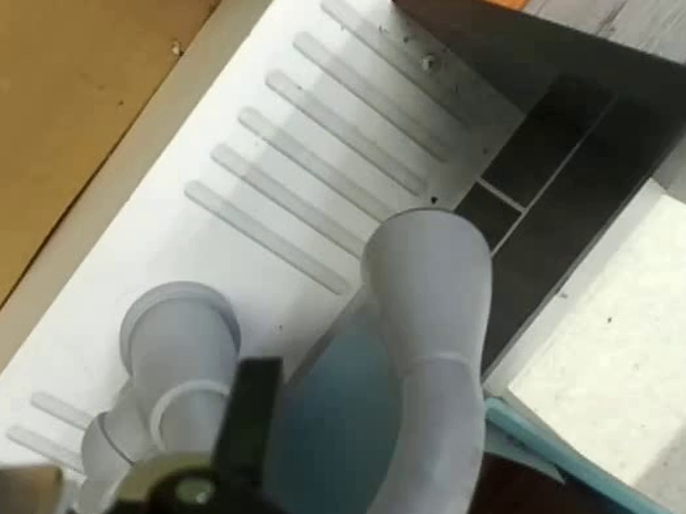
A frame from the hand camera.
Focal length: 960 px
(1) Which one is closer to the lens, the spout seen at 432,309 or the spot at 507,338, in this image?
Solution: spout seen at 432,309
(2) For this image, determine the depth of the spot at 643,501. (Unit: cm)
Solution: 28.9
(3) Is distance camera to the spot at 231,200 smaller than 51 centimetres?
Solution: Yes.
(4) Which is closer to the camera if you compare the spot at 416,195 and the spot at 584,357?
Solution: spot at 416,195
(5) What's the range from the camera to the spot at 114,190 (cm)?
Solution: 42.9
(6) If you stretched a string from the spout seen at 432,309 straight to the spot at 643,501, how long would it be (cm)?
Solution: 9.9
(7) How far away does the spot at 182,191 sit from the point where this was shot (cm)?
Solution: 39.5
